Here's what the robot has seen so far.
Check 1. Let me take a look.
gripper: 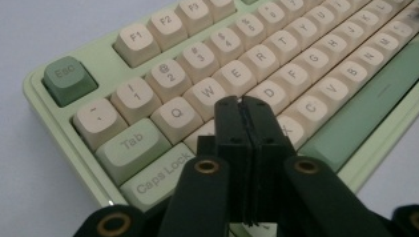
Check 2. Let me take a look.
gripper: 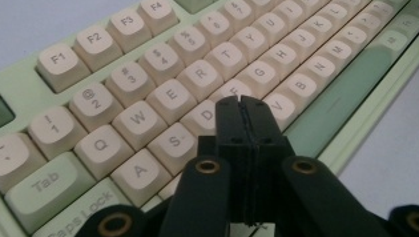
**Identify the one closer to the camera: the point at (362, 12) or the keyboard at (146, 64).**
the keyboard at (146, 64)

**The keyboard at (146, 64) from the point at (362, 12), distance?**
~14.6cm

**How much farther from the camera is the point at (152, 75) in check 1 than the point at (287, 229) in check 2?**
6.8cm

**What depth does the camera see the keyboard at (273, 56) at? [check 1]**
~15.5cm

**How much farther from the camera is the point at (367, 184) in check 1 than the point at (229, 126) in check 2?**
7.2cm

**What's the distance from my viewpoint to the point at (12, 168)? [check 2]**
~10.7cm

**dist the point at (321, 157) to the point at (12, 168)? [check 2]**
~12.6cm

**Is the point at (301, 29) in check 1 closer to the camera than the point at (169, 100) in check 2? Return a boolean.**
false

